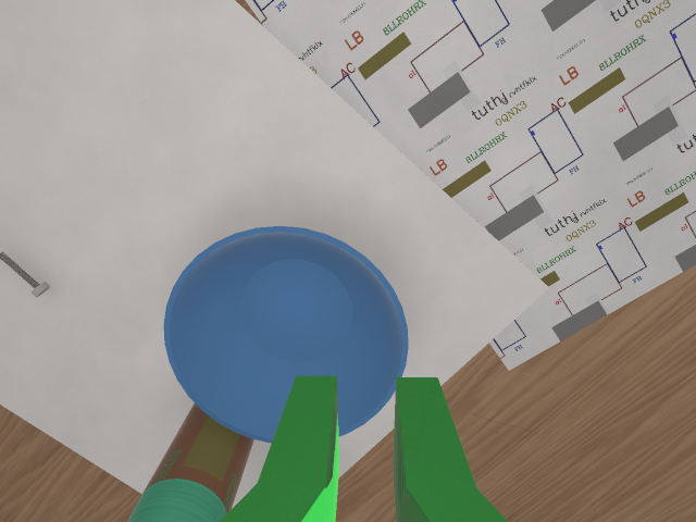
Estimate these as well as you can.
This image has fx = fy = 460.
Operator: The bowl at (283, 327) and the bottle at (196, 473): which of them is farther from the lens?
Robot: The bowl
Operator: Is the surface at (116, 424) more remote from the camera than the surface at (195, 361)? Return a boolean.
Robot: True
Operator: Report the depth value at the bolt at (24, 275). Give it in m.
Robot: 0.271 m
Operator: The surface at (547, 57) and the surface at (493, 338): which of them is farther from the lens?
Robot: The surface at (493, 338)
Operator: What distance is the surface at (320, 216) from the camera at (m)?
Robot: 0.260 m
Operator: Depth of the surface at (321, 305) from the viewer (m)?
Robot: 0.273 m
